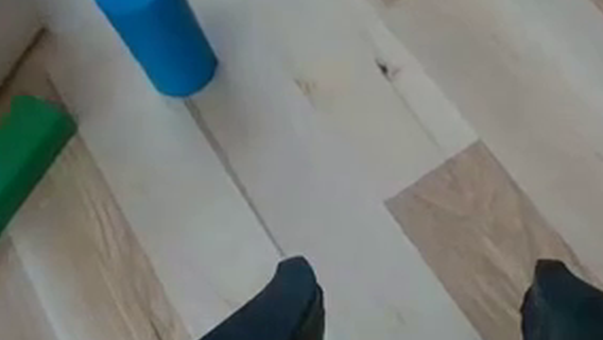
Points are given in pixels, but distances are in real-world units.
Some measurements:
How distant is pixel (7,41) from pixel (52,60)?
2.1 centimetres

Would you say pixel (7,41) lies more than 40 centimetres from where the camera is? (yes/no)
No

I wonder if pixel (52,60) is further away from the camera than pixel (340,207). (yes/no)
Yes

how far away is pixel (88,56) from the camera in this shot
31.5 centimetres

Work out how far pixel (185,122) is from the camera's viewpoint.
29.2 centimetres

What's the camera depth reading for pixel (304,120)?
28.2 centimetres

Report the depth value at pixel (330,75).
28.8 centimetres

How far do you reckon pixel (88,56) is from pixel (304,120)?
10.6 centimetres

